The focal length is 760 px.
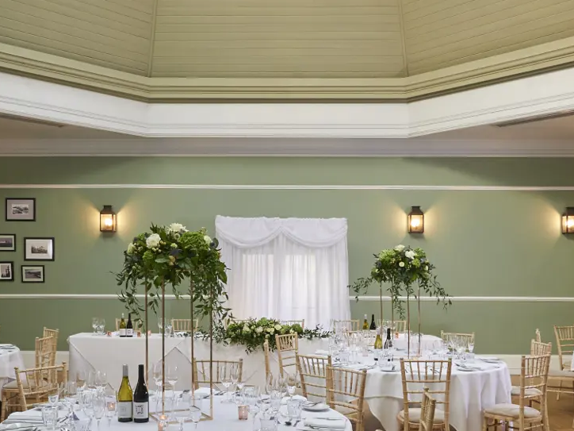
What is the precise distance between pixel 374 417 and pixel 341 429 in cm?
305

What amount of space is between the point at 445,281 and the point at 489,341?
1.11 m

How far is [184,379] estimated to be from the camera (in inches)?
347

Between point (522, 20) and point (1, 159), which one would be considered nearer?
point (522, 20)

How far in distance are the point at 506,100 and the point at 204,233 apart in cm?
650

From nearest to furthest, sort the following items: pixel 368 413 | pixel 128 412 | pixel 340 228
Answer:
1. pixel 128 412
2. pixel 368 413
3. pixel 340 228

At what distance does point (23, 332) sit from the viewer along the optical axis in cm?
1131

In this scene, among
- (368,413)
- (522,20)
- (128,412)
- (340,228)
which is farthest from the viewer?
(340,228)

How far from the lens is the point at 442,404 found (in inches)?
262

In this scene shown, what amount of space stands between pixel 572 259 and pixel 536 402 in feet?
12.0

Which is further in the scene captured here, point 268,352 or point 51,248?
point 51,248

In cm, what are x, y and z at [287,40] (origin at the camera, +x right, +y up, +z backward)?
(0, 240, -1053)

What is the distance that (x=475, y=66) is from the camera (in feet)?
33.6

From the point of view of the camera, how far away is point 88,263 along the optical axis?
11.4 meters

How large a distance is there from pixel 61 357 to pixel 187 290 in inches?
82.8

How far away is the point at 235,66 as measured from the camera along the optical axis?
10824mm

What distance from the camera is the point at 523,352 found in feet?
37.2

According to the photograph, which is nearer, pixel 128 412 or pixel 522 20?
pixel 128 412

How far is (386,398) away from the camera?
6635mm

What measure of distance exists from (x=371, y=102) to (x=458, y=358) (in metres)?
4.77

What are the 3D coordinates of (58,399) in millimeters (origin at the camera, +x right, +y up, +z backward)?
(-1311, -1054, -4341)

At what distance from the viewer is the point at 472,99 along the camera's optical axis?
1037 cm

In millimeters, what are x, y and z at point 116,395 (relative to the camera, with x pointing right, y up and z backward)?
(-1029, -1089, -4588)
